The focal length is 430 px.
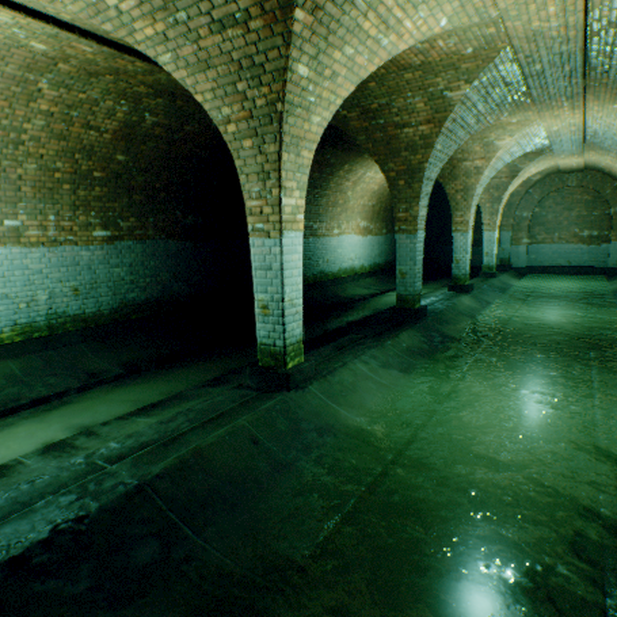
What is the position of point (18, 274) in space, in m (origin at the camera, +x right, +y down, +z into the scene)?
(-4.93, -0.57, 7.08)

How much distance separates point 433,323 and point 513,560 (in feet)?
21.9

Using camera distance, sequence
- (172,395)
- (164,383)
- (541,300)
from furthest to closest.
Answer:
(541,300) → (164,383) → (172,395)

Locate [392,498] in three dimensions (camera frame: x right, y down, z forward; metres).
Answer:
(0.73, 1.67, 3.83)

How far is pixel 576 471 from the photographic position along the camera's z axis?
4267 millimetres

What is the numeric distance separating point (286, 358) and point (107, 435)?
2217 mm

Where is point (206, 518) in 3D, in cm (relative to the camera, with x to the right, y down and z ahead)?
(-77, 158, 317)

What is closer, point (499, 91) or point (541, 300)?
point (499, 91)

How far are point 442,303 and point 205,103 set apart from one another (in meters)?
8.58

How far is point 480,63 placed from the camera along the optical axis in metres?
6.79

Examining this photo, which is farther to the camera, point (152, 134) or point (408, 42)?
point (152, 134)

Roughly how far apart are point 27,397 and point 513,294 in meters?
14.5

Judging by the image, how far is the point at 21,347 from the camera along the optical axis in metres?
7.08

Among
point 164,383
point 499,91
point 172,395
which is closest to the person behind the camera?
point 172,395

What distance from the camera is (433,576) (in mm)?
2935

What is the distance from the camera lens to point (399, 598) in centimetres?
275

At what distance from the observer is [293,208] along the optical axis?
511 centimetres

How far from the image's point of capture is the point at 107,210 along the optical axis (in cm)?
838

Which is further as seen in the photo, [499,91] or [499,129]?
[499,129]

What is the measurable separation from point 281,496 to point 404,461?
1.50 meters

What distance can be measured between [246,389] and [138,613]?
2.95 m

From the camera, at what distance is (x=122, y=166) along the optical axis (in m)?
8.32

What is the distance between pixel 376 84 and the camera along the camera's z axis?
7.53 m
